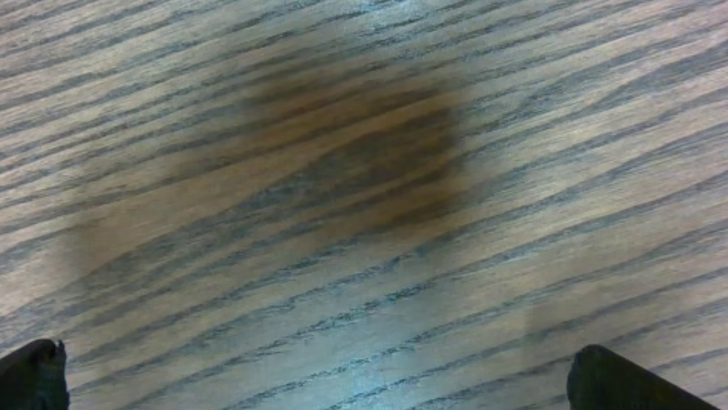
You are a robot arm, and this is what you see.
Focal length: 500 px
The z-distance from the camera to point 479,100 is 10.8 centimeters.
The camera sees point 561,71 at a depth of 10.7 centimeters.
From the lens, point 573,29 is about 10.5 centimeters away.
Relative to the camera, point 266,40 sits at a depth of 10.4 centimeters.
